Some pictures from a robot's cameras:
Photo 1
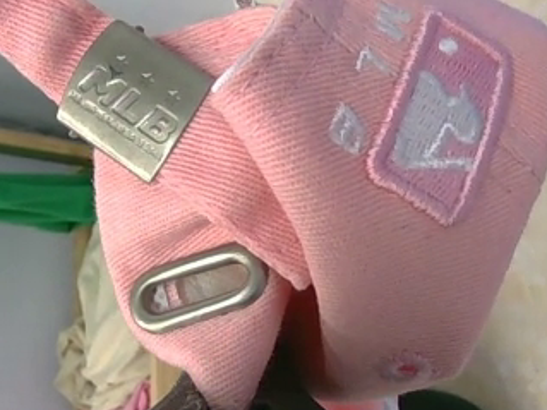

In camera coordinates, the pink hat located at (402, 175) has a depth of 0.101 m.
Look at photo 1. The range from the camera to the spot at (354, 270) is 0.101 m.
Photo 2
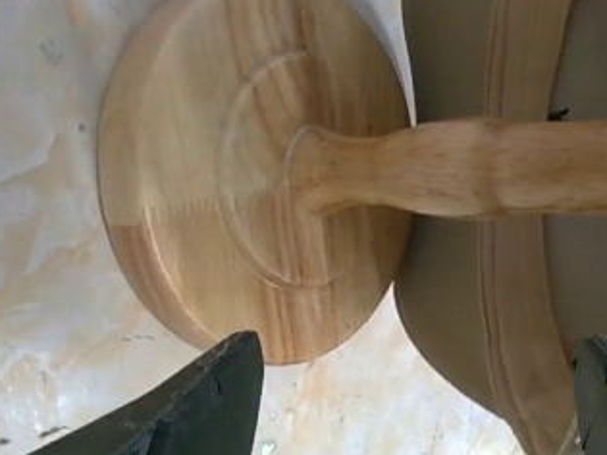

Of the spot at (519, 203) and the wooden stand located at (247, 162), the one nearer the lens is the spot at (519, 203).
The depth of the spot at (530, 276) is 0.265 m.
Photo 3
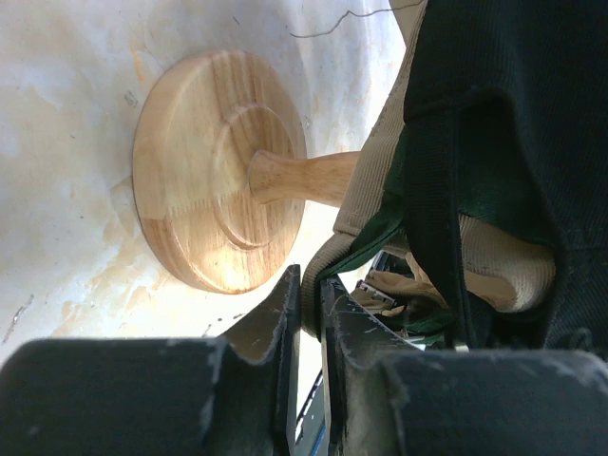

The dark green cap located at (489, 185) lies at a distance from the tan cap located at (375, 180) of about 0.037 m.
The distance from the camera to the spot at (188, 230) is 0.198 m.
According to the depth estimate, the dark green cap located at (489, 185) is 0.117 m from the camera.
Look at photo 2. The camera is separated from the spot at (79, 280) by 0.258 m.
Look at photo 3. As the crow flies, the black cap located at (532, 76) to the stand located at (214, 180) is 0.156 m.
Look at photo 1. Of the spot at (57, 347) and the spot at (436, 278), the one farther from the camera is the spot at (57, 347).
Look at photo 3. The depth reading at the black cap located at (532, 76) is 0.112 m.
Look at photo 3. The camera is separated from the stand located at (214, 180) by 0.208 m.
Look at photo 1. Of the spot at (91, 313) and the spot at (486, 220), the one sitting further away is the spot at (91, 313).
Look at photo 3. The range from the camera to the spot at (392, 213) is 0.131 m.
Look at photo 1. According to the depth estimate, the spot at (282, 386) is 0.107 m from the camera.
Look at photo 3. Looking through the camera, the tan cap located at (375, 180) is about 0.133 m away.
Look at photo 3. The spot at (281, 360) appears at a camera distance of 0.071 m.
